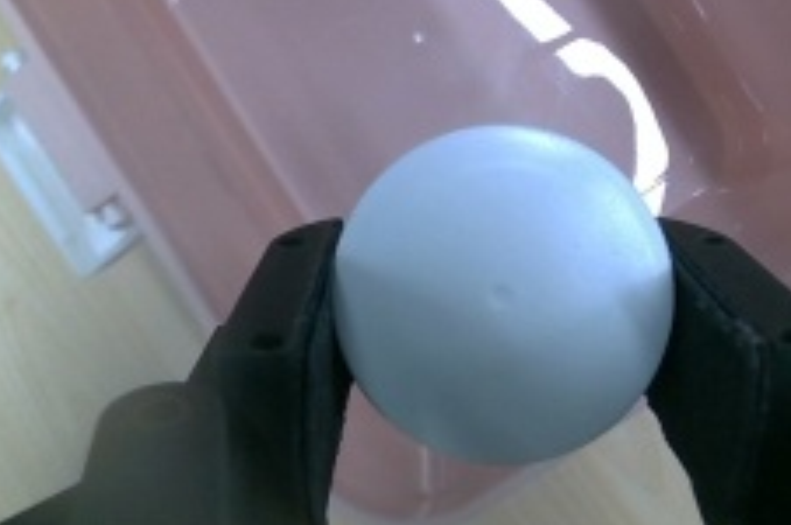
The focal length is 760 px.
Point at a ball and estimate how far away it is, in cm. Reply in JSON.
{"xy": [502, 260], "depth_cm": 8.0}
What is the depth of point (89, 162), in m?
0.15
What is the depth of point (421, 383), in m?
0.08
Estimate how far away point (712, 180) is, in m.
0.27
